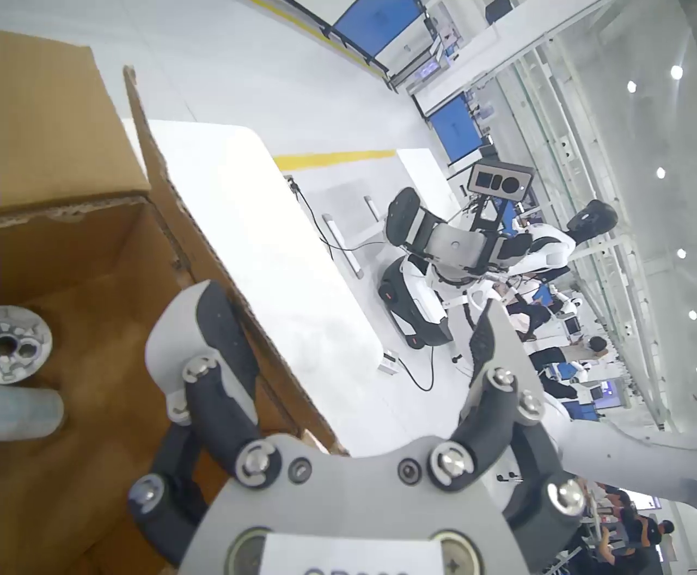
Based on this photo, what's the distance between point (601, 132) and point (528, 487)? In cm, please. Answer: 720 cm.
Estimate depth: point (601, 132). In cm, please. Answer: 457 cm.
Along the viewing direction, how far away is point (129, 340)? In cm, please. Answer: 26 cm.
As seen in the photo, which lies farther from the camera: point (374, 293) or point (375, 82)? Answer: Point (375, 82).
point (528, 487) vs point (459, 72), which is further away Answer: Point (459, 72).
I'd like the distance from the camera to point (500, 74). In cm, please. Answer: 498 cm.
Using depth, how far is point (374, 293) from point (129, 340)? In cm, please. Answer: 170 cm.
